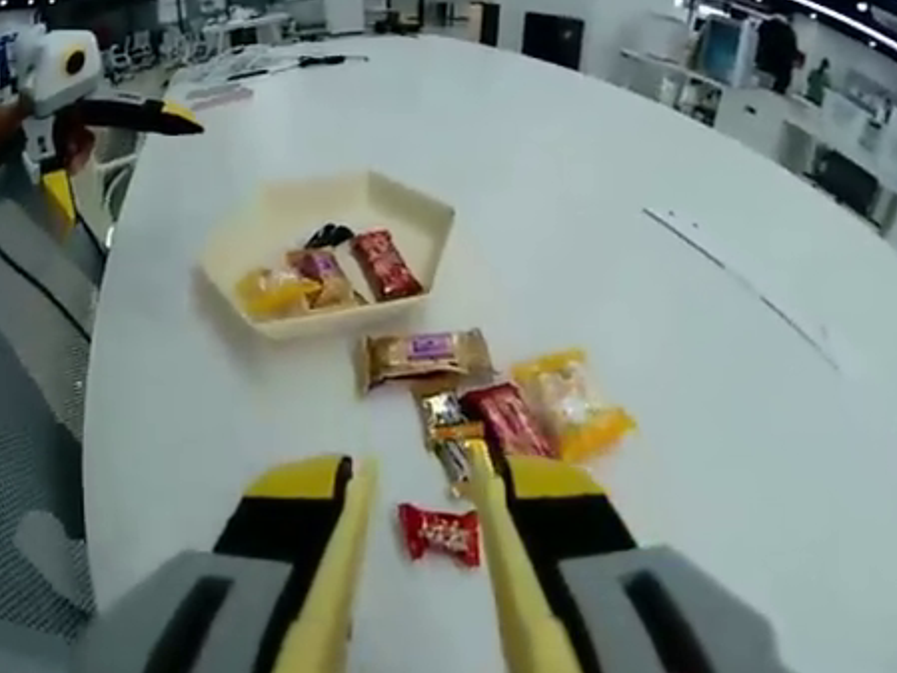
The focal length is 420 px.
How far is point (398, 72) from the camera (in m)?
0.980
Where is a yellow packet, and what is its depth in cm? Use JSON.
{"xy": [584, 424], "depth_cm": 21.4}
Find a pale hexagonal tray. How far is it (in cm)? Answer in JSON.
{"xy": [286, 212], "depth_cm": 39.6}
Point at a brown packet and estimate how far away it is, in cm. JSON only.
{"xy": [460, 352], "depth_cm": 25.5}
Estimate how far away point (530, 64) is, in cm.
116.5
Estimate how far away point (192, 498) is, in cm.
18.2
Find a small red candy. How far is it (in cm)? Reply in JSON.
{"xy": [450, 534], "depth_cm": 16.8}
